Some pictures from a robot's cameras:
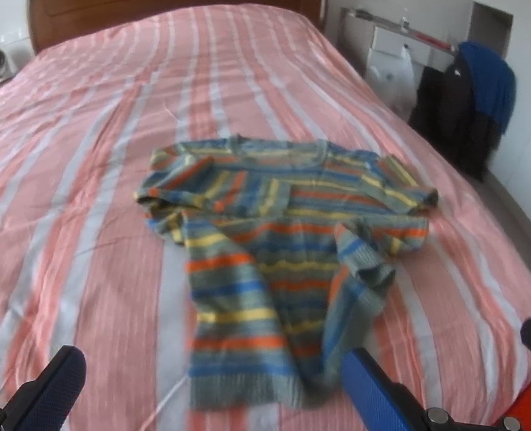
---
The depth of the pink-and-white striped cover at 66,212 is 36.3 centimetres.
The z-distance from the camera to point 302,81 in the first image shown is 93.7 centimetres.
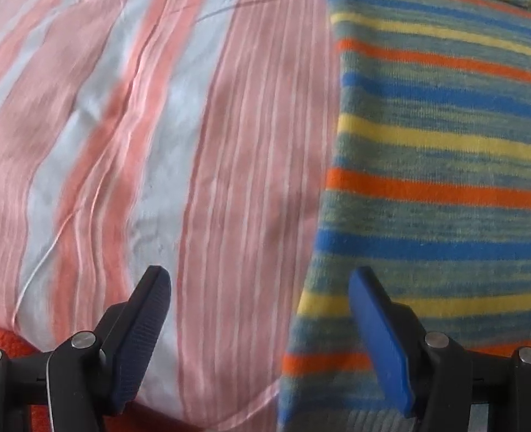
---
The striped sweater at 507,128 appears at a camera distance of 14.7 centimetres.
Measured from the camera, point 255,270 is 15.1 centimetres away.
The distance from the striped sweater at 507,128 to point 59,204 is 25.8 centimetres.
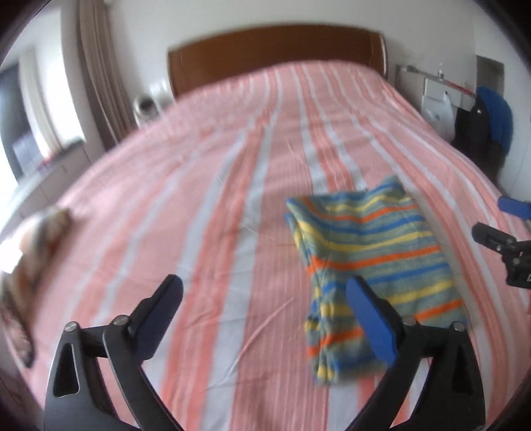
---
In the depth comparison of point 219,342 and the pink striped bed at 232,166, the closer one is point 219,342.
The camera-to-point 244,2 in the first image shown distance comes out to 149.6 centimetres.
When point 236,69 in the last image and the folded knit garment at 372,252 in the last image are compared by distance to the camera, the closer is the folded knit garment at 372,252 in the last image.
